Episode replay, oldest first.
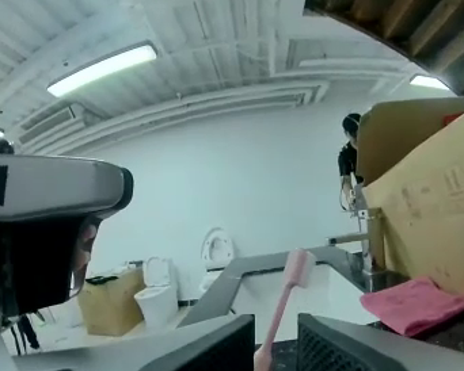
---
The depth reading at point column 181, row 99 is 2.45 metres.
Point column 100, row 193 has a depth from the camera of 0.10 metres.
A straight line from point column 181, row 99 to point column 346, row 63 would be 1.93 metres long.
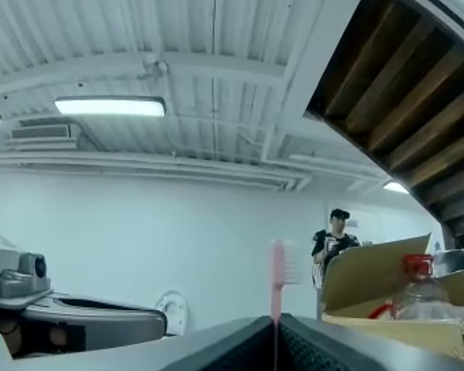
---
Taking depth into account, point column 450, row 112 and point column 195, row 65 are 1.96 metres apart.
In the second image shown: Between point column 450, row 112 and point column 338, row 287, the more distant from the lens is point column 450, row 112.
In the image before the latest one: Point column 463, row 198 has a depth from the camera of 0.16 metres.
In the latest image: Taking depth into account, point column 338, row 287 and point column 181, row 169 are 2.46 metres apart.
